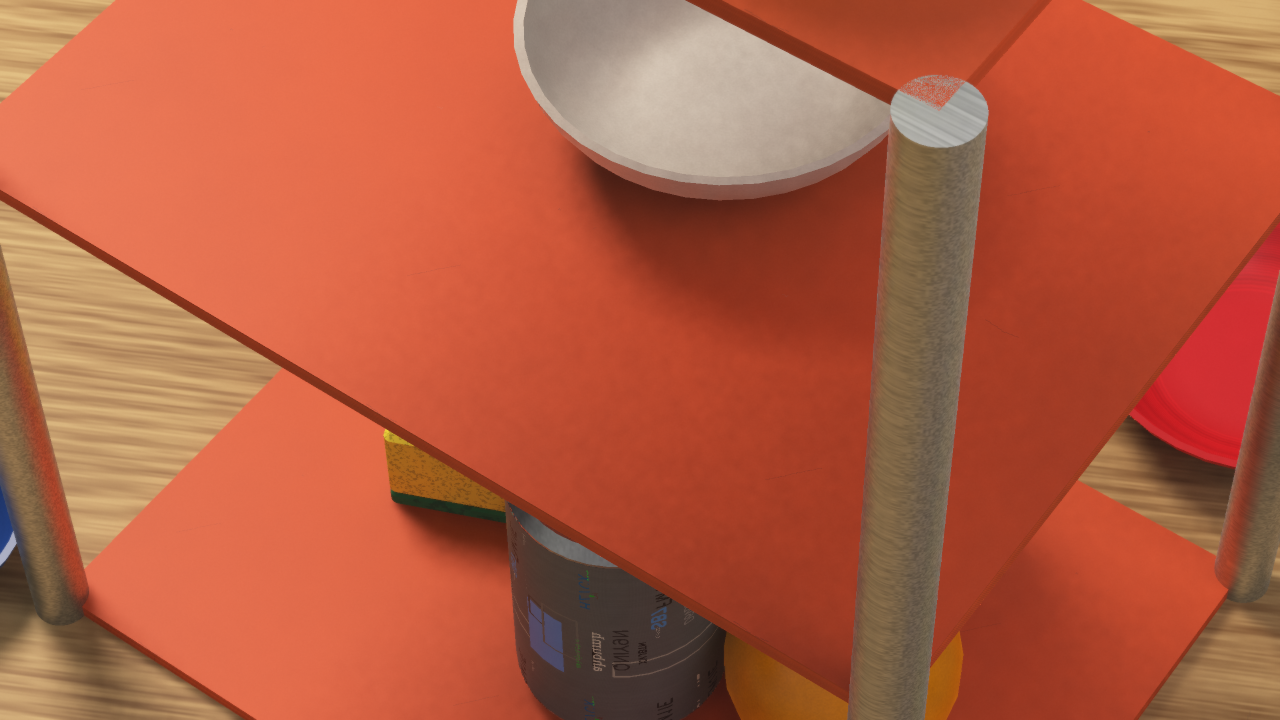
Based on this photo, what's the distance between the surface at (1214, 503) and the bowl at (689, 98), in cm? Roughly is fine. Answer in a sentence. Measured in 3D, the distance from the surface at (1214, 503) to the bowl at (689, 98) is 31 centimetres.
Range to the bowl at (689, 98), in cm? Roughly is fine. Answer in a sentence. Along the camera's viewing axis, the bowl at (689, 98) is 99 centimetres out.
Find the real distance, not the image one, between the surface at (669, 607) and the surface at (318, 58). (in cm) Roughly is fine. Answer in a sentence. Going straight from the surface at (669, 607) to the surface at (318, 58) covers 21 centimetres.
